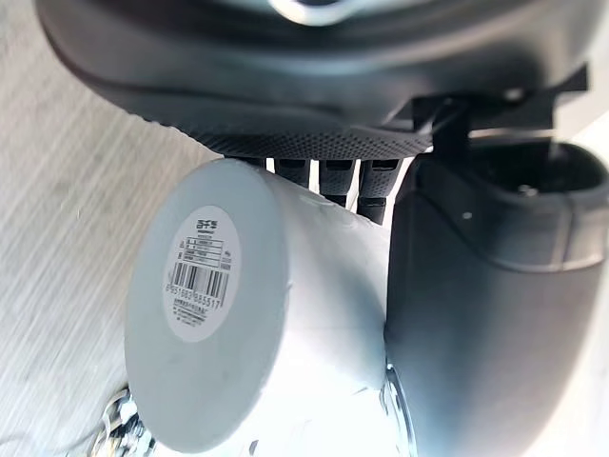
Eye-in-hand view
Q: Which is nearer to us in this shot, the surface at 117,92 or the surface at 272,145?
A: Out of the surface at 117,92 and the surface at 272,145, closest to the camera is the surface at 117,92.
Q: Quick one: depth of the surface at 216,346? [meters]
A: The distance from the camera to the surface at 216,346 is 0.057 m.
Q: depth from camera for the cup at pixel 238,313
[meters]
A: The depth of the cup at pixel 238,313 is 0.055 m.
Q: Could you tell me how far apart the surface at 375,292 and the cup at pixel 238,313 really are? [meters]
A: The actual distance between the surface at 375,292 and the cup at pixel 238,313 is close to 0.033 m.
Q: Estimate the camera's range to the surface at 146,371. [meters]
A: The camera is separated from the surface at 146,371 by 0.071 m.
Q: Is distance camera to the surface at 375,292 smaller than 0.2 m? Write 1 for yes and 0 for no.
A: 1
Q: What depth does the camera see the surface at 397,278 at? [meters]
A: The camera sees the surface at 397,278 at a depth of 0.057 m.
